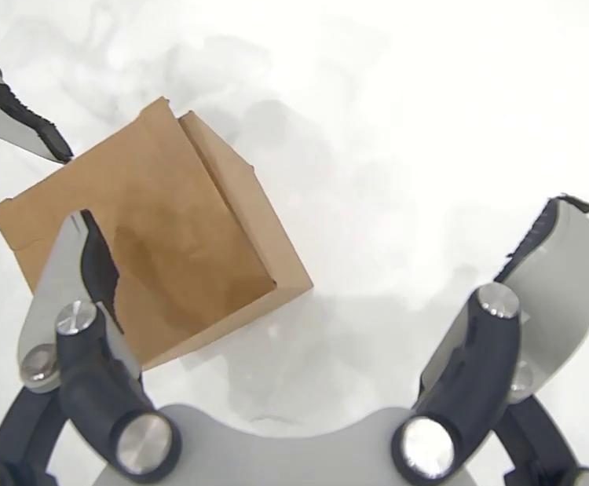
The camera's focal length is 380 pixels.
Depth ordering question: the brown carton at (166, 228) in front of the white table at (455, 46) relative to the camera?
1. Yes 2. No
1
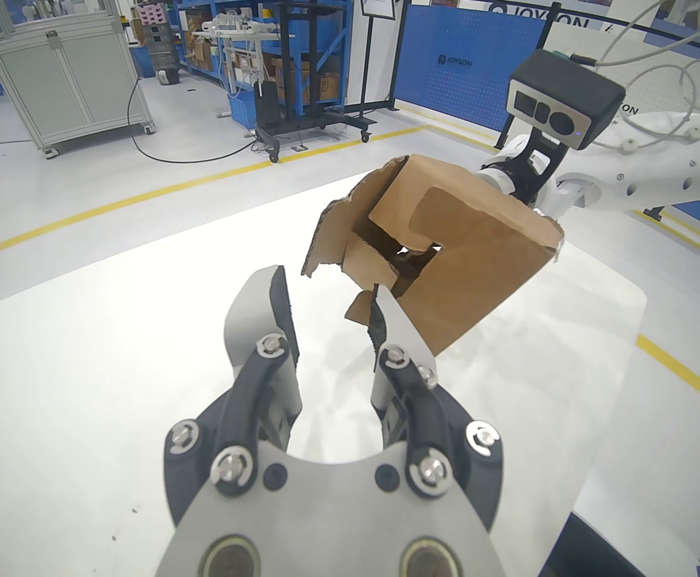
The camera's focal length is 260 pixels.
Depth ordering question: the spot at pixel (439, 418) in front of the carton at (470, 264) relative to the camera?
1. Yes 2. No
1
